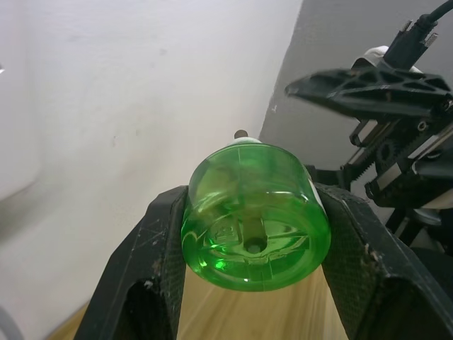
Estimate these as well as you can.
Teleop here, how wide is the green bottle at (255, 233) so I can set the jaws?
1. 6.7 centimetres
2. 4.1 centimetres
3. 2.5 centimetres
2
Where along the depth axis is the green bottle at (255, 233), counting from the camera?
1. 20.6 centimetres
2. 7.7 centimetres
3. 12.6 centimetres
2
